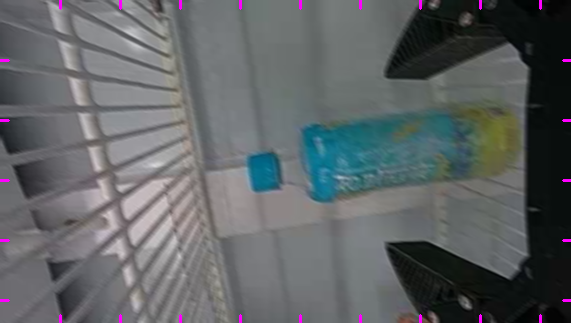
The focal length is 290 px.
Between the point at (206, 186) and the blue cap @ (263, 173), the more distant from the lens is the point at (206, 186).
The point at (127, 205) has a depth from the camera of 33.3 cm.
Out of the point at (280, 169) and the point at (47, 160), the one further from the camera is the point at (47, 160).
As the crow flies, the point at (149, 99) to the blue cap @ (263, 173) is 18.9 cm.
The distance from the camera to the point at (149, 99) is 33.2 cm.
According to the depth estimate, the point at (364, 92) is 35.0 cm from the camera.
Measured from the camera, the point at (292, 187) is 35.4 cm away.
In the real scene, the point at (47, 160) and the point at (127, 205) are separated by 11.1 cm, point to point.
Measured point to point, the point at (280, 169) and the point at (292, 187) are 12.6 cm apart.
